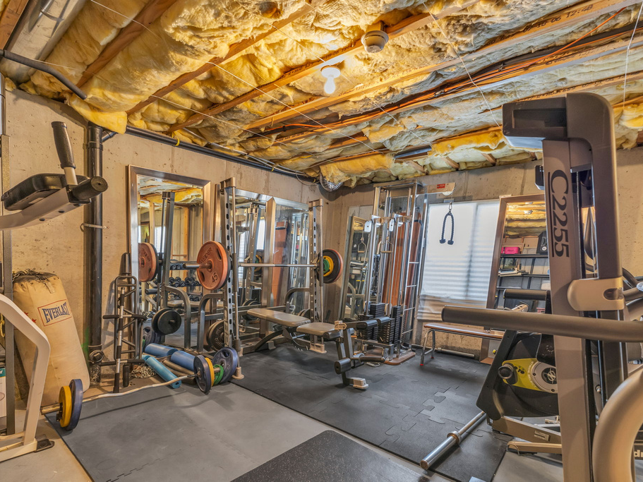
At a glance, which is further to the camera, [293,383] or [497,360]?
[293,383]

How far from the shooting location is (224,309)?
3459mm

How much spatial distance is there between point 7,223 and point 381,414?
2785 millimetres

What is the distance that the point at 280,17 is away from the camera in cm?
191

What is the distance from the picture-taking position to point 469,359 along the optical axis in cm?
454

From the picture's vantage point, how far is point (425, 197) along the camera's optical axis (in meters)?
5.12

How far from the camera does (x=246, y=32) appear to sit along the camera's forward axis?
6.70 feet

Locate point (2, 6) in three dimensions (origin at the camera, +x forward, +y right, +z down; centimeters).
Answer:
(186, -191, -140)

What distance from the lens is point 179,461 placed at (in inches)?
78.0

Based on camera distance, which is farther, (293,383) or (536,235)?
(536,235)

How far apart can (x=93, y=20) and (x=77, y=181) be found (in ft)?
4.91

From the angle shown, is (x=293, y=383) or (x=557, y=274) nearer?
(x=557, y=274)

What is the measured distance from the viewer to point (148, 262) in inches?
147

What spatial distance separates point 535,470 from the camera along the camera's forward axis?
2104 mm

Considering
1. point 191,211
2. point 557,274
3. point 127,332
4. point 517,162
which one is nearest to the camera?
point 557,274

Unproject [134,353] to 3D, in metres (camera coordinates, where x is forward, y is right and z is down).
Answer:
(3.31, -1.97, 1.19)

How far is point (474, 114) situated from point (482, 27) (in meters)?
1.33

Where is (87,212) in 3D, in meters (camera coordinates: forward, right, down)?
(3.16, -2.36, -0.28)

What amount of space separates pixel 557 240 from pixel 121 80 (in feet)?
9.99

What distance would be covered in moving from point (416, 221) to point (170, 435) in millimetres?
3833

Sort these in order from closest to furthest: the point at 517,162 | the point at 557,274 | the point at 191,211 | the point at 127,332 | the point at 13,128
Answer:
the point at 557,274 → the point at 13,128 → the point at 127,332 → the point at 517,162 → the point at 191,211

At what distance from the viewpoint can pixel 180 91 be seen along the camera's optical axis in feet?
9.72

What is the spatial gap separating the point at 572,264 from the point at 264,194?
432 cm
